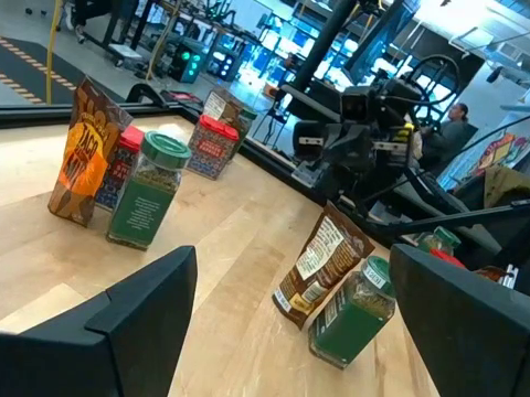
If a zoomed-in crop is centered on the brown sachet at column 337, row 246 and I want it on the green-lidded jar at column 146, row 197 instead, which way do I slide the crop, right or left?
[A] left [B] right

[A] left

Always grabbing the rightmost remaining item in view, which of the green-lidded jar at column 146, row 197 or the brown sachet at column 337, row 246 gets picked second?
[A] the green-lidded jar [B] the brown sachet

[A] the green-lidded jar

